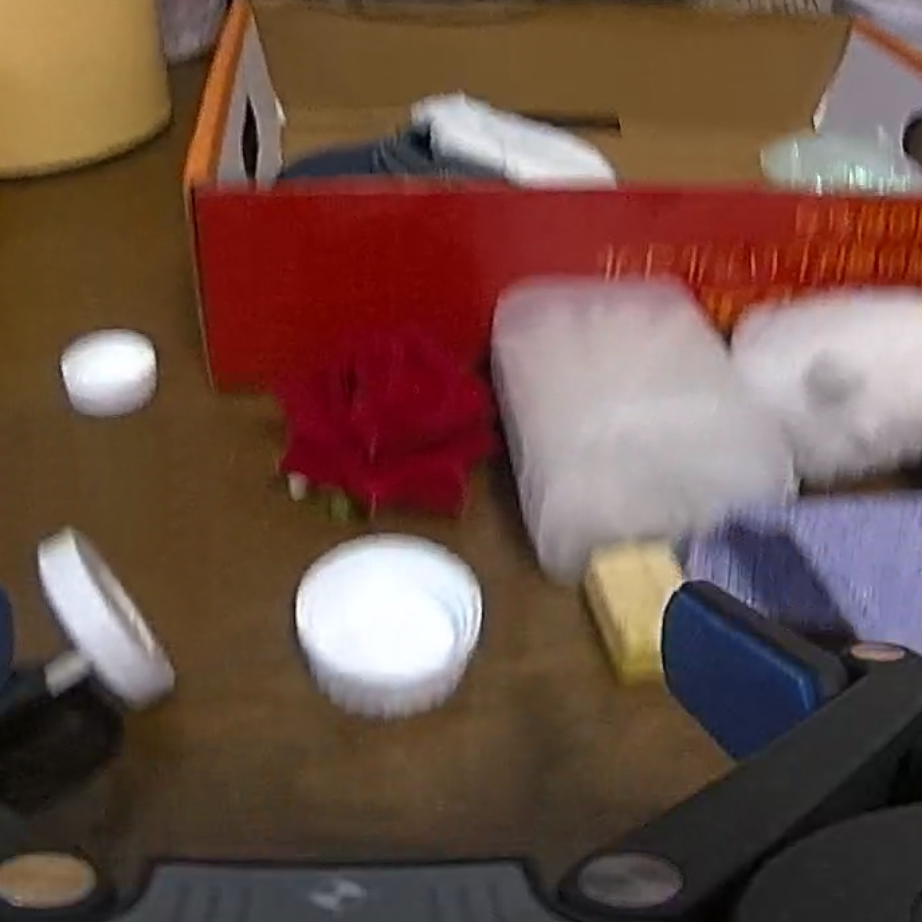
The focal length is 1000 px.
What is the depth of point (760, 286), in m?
0.291
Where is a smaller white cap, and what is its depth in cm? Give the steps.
Pixel: (110, 375)
Edge pixels: (62, 373), (156, 373)
Apparent size = 156 - 62 = 94 px
Real size ≈ 3.0 cm
Distance from the camera = focal length · real size / apparent size = 1000 · 3.0 / 94 = 31.9 cm
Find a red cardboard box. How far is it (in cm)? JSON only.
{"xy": [685, 95], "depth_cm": 48.7}
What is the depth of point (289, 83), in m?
0.481
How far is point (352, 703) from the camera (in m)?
0.212
